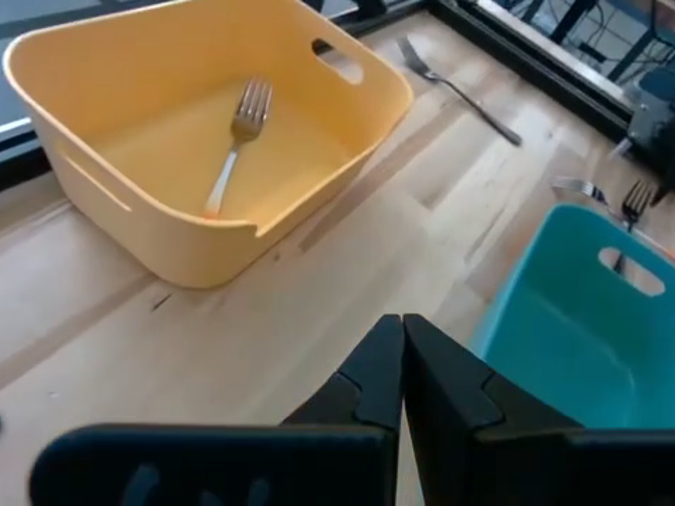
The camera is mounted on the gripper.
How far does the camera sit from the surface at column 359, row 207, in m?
The camera is 0.338 metres from the surface at column 359, row 207.
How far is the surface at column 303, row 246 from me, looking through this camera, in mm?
I'd estimate 299 millimetres.
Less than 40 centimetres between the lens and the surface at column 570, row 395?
yes
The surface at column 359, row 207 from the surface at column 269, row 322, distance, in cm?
I'd say 12.0 centimetres.
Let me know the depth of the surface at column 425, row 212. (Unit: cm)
That's 35.8 centimetres.
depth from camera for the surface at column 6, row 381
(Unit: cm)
The depth is 20.4 centimetres.
